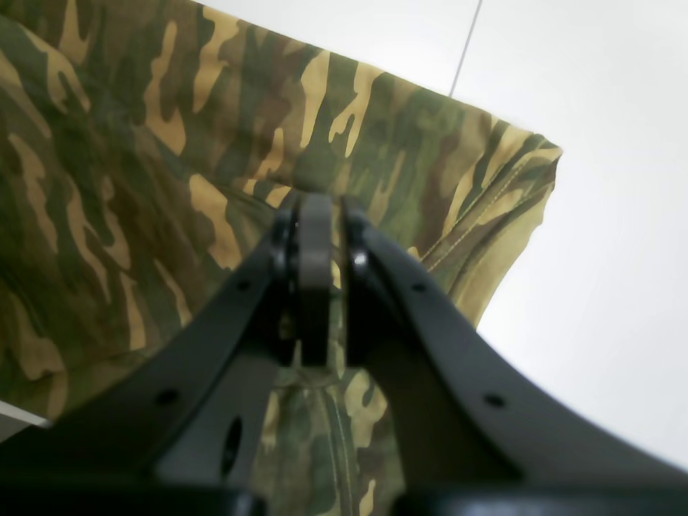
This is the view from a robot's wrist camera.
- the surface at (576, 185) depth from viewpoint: 218 millimetres
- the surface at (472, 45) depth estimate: 210 millimetres
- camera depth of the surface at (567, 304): 224 millimetres
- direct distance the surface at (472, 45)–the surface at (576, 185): 94 millimetres
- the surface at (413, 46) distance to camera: 210 millimetres
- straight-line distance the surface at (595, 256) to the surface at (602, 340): 48 millimetres
